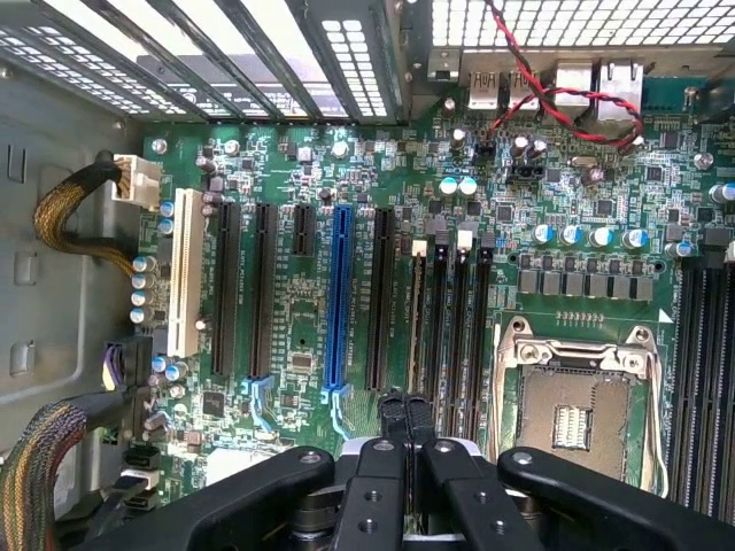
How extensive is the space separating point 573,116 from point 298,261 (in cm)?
14.8

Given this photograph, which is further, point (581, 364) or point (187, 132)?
point (187, 132)

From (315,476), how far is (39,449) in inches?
5.25

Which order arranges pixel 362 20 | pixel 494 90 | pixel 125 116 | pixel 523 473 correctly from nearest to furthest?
pixel 523 473 → pixel 362 20 → pixel 494 90 → pixel 125 116

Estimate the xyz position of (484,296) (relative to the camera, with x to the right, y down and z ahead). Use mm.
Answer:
(56, 8, 217)

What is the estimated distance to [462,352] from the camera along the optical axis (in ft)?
0.728

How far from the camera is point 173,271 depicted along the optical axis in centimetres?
22.9

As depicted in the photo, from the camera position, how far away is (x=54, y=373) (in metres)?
0.208

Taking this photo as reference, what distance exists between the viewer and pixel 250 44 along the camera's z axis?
153mm

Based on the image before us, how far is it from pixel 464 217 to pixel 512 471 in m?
0.146

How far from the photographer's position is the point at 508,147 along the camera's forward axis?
22.0cm

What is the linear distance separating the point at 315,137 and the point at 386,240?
0.221 ft

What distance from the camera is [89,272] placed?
22.4 cm

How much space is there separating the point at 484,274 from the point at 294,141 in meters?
0.118

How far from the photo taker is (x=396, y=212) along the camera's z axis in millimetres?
228

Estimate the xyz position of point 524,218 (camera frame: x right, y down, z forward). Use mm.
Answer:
(76, -30, 219)

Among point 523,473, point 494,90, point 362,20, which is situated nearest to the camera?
point 523,473

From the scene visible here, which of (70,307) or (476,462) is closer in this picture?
(476,462)

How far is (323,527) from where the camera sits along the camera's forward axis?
98 millimetres

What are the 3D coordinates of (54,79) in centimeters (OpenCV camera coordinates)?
(-13.3, -8.6, 19.0)

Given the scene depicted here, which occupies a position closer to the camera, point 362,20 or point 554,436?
point 362,20

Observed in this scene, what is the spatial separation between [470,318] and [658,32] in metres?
0.137

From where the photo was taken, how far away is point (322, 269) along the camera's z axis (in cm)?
23.4
